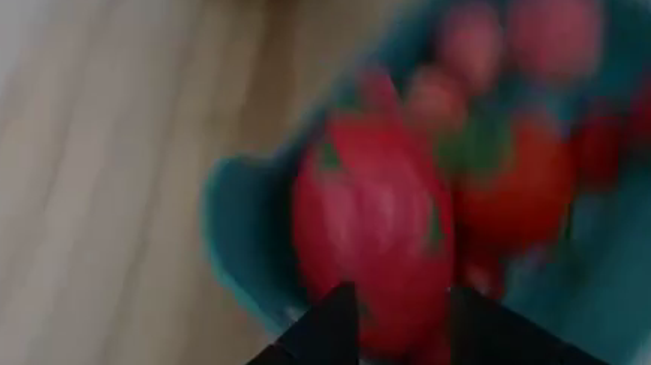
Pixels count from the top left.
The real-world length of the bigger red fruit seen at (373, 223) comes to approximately 7 centimeters.
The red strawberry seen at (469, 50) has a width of 2 centimeters.
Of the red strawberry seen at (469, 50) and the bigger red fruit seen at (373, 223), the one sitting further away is the red strawberry.
